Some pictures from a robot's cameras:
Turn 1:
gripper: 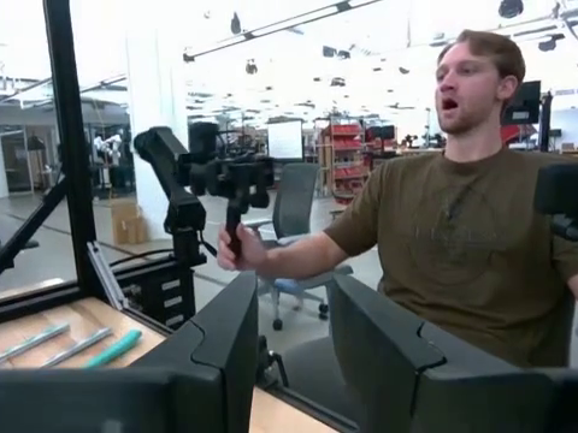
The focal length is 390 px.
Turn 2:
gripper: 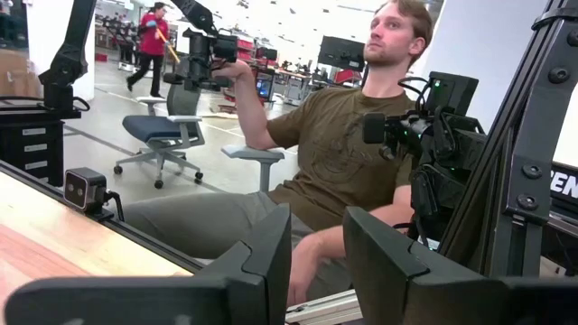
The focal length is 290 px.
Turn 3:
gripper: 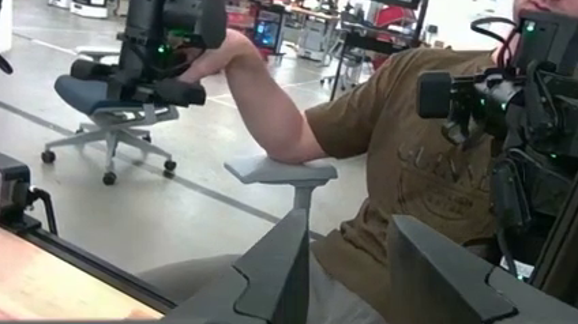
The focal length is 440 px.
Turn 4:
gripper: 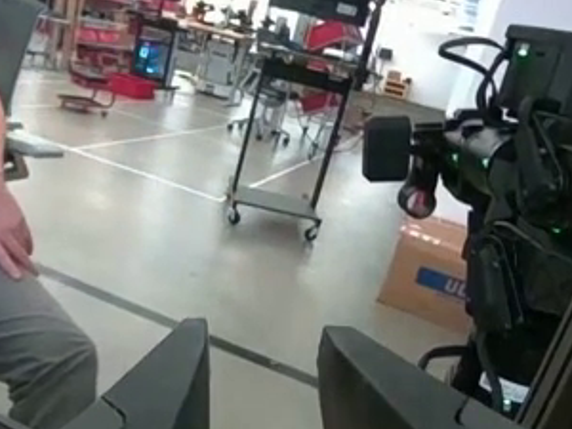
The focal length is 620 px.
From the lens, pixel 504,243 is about 46.2 cm away.
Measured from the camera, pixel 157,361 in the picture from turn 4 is 8.6 cm away.
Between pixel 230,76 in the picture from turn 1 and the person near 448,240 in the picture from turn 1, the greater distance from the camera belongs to pixel 230,76 in the picture from turn 1.
